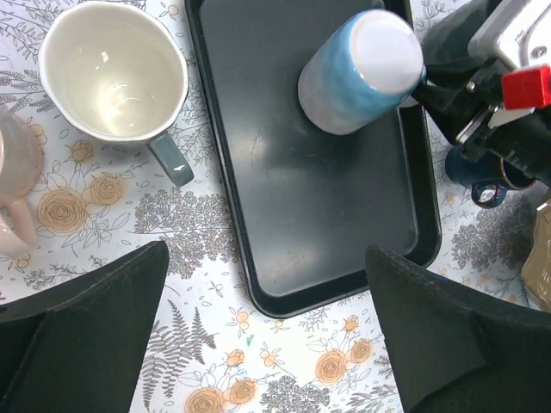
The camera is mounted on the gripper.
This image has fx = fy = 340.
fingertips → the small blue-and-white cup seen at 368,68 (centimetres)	19.7
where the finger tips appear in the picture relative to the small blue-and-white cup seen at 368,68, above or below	below
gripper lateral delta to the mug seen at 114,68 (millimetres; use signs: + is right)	-122
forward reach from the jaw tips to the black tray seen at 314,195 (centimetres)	16.6
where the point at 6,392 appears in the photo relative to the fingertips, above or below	below
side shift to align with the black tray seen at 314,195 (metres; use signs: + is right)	0.050
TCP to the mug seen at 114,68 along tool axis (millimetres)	173
